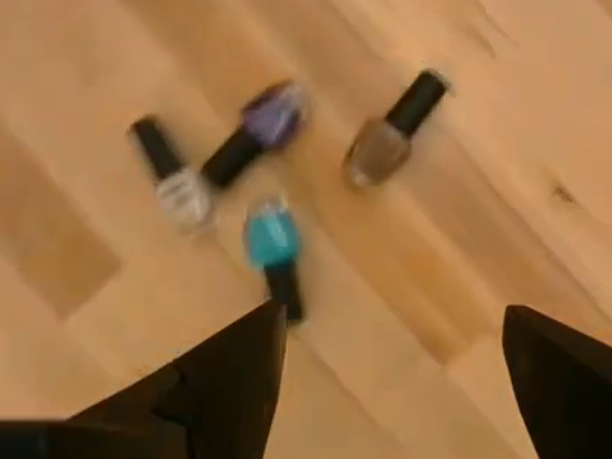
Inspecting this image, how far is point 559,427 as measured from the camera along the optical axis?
0.257ft

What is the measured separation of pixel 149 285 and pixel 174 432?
21.4 cm

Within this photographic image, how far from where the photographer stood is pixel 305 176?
9.85 inches

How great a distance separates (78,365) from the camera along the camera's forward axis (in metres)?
0.267

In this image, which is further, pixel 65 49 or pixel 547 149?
pixel 65 49

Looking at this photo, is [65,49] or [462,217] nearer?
[462,217]

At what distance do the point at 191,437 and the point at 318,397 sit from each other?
20.0cm

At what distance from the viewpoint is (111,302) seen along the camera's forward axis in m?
0.264

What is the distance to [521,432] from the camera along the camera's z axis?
0.780 feet

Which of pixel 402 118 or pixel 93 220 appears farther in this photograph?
pixel 93 220

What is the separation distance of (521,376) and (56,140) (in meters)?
0.257

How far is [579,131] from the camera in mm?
232

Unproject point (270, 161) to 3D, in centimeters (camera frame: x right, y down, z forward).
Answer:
(-1.7, -3.5, 25.3)

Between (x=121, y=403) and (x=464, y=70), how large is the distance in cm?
22.7

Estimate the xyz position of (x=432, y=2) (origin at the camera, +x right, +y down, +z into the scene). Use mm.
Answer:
(64, -114, 241)

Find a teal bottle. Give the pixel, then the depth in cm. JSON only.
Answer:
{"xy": [271, 244], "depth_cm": 23.7}

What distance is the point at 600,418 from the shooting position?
6.7 cm

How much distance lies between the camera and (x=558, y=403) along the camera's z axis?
0.079m
